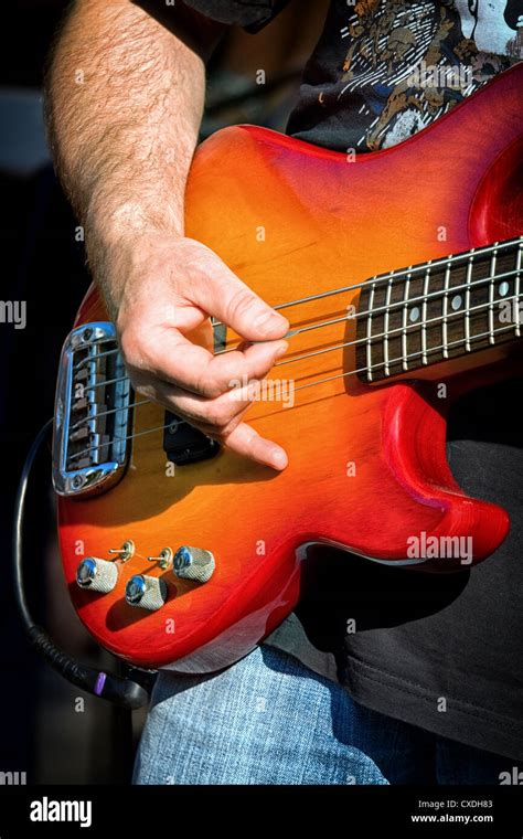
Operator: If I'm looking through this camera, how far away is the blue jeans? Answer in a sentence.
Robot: The z-distance from the camera to the blue jeans is 1.012 m.
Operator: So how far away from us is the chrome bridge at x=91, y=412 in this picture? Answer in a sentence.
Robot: The photo places the chrome bridge at x=91, y=412 at a depth of 1.061 m.
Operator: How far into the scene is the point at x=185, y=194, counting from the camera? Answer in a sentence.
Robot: The distance from the camera to the point at x=185, y=194 is 1.059 m.
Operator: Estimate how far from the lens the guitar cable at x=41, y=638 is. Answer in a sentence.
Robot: Relative to the camera, the guitar cable at x=41, y=638 sits at a depth of 1.173 m.
